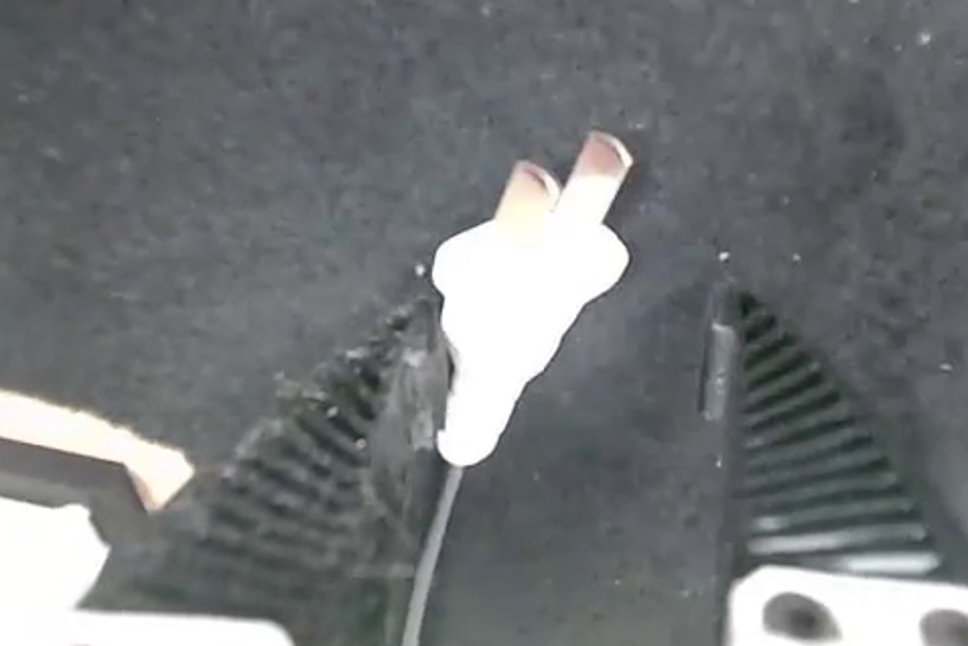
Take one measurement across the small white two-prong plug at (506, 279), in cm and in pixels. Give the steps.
Actual size ~ 2.0 cm
Edge pixels: (450, 238), (569, 326)
Size in the image = sqrt((569 - 450)**2 + (326 - 238)**2) = 148 px
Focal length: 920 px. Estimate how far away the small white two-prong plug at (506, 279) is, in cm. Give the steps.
Distance = focal length * actual size / size in the image = 920 * 2.0 / 148 = 12.4 cm
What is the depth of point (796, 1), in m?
0.109
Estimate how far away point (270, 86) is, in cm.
11.0
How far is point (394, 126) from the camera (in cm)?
11.3
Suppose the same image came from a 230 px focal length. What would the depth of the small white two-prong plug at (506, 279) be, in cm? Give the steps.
Distance = focal length * actual size / size in the image = 230 * 2.0 / 148 = 3.1 cm
